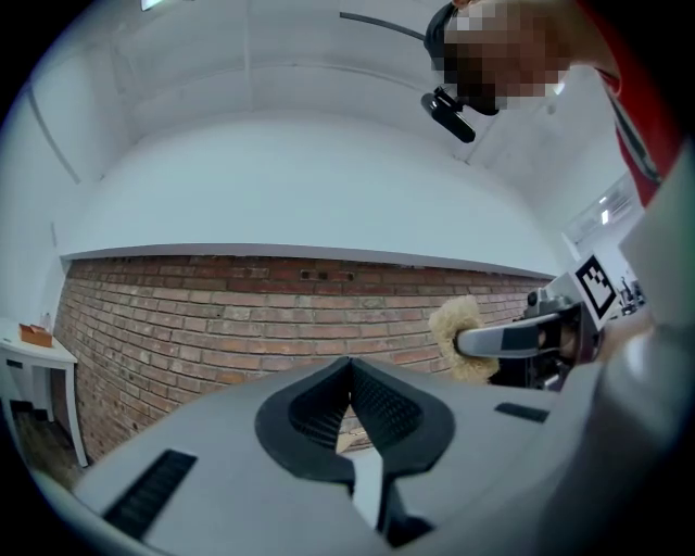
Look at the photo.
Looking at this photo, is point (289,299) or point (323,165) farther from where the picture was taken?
point (323,165)
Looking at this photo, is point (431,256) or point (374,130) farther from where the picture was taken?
point (374,130)
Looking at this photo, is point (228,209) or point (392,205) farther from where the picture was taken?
point (392,205)
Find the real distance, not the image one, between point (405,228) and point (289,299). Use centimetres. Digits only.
60.4
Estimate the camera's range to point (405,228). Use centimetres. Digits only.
72.7
